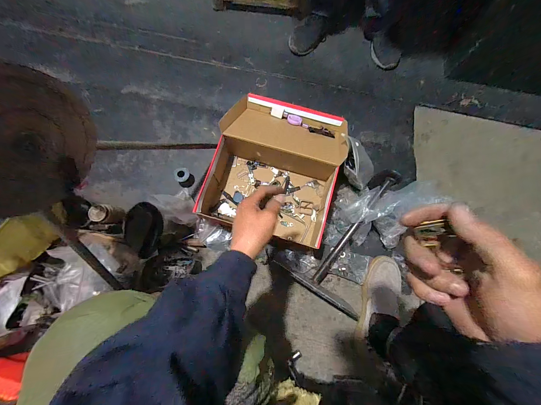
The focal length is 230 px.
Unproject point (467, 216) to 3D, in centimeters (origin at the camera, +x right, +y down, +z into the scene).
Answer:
(15.3, 1.1, 17.8)

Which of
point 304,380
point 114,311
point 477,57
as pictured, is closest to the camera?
point 114,311

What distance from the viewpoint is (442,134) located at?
0.778m

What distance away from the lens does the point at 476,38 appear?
0.677 m

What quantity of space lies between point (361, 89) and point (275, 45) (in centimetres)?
33.4

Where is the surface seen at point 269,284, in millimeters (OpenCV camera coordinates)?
(-3, 235, 660)

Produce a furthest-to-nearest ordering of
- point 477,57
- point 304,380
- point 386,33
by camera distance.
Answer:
1. point 386,33
2. point 477,57
3. point 304,380

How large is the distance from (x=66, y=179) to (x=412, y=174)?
39.88 inches

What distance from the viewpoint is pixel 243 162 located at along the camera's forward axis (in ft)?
2.383

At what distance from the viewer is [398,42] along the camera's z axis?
2.571ft

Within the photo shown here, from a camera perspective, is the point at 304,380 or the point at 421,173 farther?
the point at 421,173

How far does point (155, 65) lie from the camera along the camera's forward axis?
787 millimetres

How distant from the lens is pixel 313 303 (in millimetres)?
650

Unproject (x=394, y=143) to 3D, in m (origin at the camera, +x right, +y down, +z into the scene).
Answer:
(0.412, -0.195, 0.760)

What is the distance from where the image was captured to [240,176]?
0.720 metres

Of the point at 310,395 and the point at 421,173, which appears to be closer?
the point at 310,395

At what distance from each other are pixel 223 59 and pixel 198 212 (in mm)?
552

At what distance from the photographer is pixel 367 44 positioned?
81.0 centimetres

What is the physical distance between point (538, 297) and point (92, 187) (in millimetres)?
878

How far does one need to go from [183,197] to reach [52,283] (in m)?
0.357

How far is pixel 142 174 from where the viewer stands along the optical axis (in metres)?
0.713

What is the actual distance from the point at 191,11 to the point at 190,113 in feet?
1.192

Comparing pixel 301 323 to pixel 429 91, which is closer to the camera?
pixel 301 323
